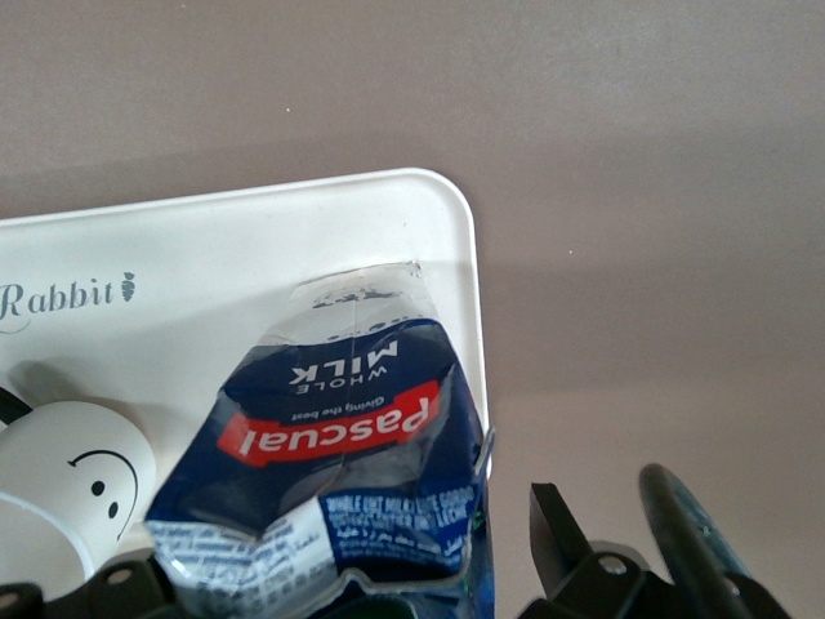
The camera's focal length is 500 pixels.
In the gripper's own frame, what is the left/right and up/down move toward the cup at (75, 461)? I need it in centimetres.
16.2 left; 2.7 down
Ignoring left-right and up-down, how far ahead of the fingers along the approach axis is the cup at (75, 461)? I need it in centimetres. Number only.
8.7
